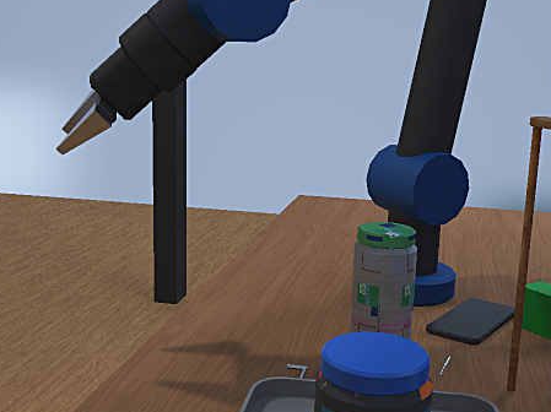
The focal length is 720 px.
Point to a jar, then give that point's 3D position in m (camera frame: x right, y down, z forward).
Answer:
[383, 278], at (0.111, 0.075, 0.737)

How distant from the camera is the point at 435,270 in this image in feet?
3.246

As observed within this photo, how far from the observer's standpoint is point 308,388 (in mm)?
691

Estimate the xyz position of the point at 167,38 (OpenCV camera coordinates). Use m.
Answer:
(-0.104, -0.161, 0.698)

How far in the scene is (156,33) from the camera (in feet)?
2.282

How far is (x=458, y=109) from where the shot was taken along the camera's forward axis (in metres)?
0.950

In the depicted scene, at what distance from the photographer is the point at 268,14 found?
0.692 meters

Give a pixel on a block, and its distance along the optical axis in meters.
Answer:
(545, 309), 0.855 meters

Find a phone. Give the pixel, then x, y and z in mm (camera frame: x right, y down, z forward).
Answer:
(471, 321), at (244, 144, 885)

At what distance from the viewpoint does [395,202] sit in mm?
960

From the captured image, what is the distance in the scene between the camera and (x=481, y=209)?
1.588 metres

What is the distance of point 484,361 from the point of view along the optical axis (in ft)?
2.594

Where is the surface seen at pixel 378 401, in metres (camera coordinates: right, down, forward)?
(0.063, 0.119, 0.435)
